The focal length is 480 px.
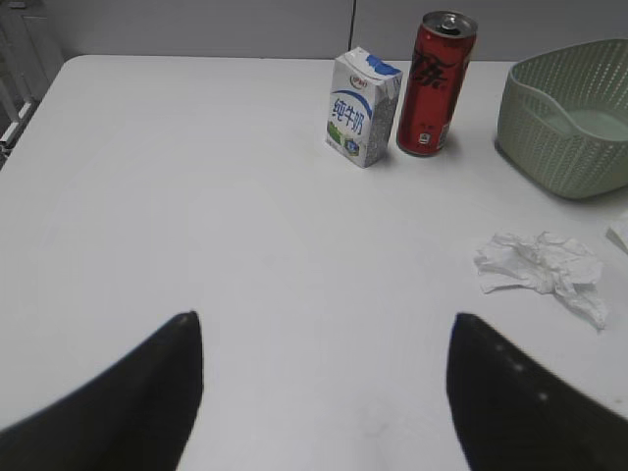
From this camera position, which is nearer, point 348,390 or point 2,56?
point 348,390

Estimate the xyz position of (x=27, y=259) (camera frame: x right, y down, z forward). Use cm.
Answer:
(-24.1, 3.4, 41.1)

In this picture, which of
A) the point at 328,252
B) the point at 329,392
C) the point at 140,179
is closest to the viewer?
the point at 329,392

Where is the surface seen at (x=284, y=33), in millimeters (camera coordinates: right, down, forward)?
(-41, -253, 660)

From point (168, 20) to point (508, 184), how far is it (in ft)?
1.542

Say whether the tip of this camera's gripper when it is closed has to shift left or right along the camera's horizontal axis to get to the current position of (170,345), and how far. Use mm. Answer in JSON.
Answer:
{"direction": "left", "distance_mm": 31}

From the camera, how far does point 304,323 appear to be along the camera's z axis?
1.245ft

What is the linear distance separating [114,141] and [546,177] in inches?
17.94

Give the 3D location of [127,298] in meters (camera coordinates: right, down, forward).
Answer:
(-0.149, 0.063, 0.387)

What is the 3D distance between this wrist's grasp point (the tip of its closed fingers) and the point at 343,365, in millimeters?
248

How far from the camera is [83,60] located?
2.128 ft

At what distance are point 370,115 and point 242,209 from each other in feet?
0.499

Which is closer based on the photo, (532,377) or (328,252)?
(532,377)

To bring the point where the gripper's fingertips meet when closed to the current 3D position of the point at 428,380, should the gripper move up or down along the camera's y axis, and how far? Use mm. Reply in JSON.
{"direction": "down", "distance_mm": 85}

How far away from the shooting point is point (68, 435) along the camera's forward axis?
0.226 feet

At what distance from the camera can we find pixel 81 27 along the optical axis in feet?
2.073

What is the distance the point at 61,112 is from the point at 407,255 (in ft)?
1.402

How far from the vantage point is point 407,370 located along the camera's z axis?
356 mm

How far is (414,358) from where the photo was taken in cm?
36.4

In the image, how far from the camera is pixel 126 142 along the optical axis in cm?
52.8

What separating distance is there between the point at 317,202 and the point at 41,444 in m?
0.415

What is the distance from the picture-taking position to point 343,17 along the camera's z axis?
2.133ft

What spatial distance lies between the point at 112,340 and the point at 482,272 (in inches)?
12.10

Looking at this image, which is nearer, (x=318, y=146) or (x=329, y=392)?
(x=329, y=392)

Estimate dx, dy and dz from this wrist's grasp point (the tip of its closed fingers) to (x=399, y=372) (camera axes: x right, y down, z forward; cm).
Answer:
(6.0, 8.0, 23.4)

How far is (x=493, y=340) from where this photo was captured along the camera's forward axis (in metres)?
0.102

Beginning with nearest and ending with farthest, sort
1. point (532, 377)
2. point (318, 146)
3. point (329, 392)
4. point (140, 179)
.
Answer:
point (532, 377) → point (329, 392) → point (140, 179) → point (318, 146)
